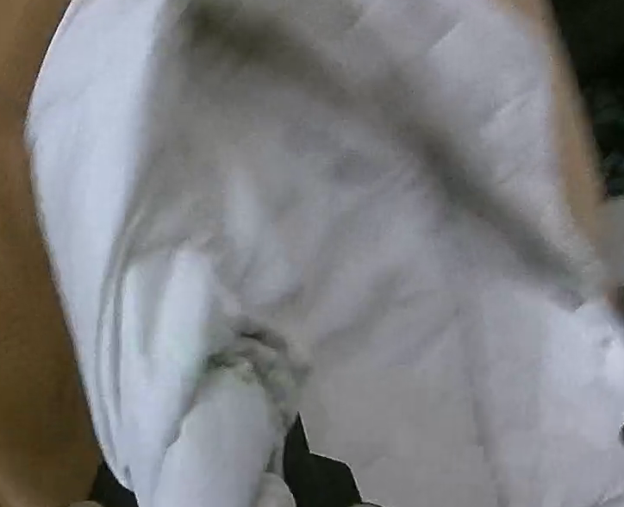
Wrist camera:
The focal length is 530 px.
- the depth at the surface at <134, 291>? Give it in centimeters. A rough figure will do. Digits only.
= 9
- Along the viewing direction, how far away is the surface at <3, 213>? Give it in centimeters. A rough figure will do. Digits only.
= 16
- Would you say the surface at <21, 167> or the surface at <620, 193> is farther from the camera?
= surface at <620, 193>
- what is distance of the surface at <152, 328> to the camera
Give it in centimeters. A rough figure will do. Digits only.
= 9
